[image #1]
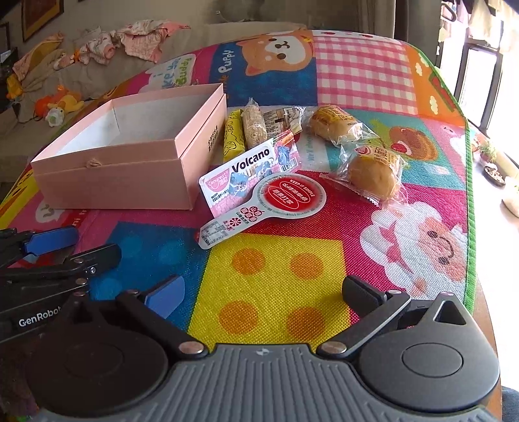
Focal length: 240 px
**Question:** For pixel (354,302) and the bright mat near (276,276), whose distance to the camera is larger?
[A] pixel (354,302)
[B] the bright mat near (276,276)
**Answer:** B

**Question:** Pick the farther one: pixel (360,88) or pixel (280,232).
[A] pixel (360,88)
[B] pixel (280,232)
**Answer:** A

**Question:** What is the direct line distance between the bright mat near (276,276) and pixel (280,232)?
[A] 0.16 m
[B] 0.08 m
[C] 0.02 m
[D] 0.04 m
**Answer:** D

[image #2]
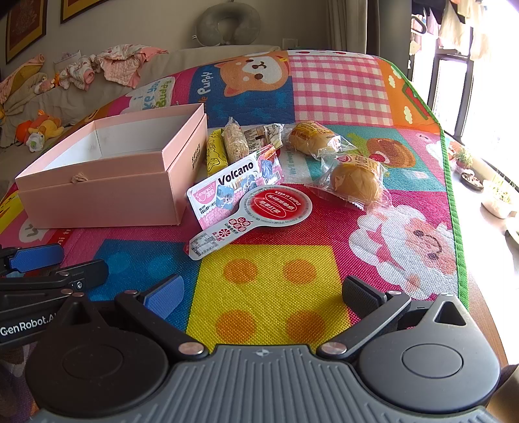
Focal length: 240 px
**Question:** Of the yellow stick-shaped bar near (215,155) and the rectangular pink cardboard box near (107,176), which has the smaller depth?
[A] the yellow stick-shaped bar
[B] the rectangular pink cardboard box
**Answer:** B

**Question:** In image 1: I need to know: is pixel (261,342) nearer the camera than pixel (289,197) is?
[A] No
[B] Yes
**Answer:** B

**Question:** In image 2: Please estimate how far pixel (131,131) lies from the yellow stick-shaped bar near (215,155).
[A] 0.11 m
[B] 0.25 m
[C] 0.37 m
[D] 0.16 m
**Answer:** D

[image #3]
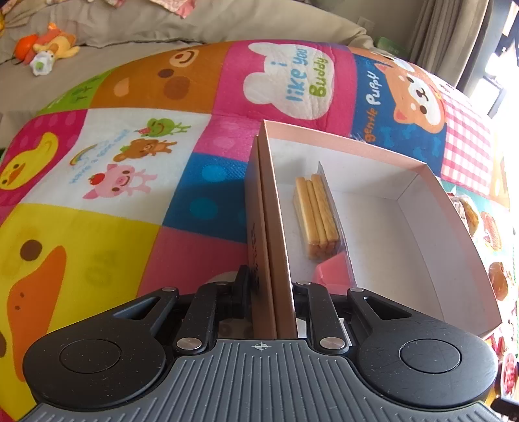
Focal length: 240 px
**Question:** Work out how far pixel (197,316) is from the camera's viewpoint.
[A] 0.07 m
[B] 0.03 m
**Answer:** A

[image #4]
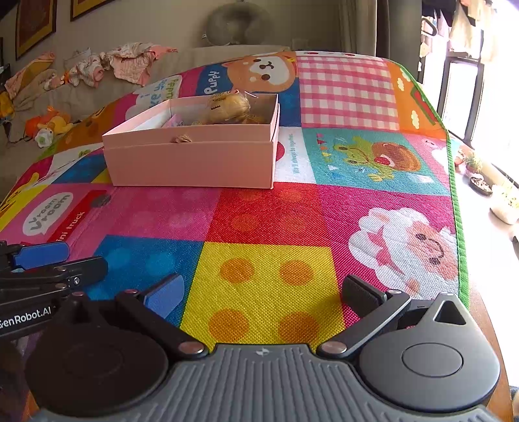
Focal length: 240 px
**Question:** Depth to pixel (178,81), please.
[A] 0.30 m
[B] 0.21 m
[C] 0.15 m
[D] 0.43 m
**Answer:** D

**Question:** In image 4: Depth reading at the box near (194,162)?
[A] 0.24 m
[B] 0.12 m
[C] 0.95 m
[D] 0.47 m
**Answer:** A

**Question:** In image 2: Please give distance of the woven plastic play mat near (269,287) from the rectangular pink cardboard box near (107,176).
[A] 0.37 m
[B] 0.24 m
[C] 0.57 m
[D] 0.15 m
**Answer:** D

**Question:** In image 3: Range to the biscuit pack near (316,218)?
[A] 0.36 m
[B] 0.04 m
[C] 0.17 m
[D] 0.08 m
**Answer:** C

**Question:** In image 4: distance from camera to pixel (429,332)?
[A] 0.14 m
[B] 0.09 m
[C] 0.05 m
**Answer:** C

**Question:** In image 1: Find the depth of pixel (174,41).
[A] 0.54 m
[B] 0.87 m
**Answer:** B

